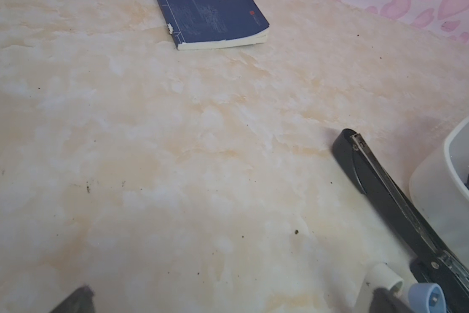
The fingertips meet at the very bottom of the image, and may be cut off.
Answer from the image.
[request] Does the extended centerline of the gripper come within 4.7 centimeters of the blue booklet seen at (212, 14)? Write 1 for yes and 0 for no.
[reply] 0
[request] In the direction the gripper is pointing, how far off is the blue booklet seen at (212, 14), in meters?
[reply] It's 0.350 meters.
